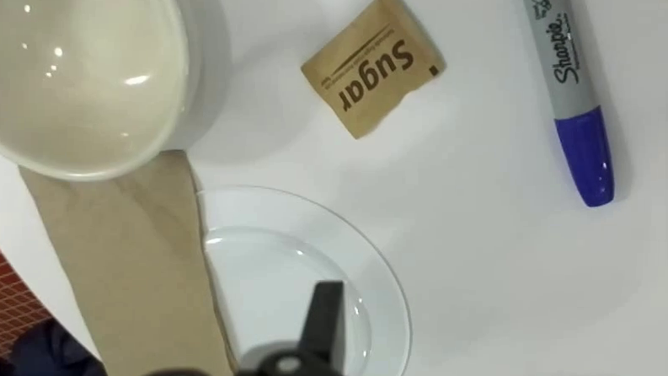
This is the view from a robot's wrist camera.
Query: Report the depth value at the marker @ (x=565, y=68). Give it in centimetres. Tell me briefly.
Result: I'd say 28.7 cm.
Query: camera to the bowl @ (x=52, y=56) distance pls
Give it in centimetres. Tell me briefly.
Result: 34.1 cm.
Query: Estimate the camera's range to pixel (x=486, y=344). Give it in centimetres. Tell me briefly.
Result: About 37.1 cm.
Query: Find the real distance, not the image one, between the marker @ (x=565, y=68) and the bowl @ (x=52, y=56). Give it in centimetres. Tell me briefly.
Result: Just about 25.9 cm.
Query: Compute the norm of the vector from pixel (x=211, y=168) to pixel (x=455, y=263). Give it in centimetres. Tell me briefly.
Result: I get 15.0 cm.
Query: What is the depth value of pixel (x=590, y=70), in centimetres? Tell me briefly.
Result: Approximately 29.7 cm.
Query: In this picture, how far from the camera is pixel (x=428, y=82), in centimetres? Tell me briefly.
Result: 31.5 cm from the camera.
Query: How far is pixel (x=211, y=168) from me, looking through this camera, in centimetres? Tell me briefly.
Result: Maybe 36.2 cm.
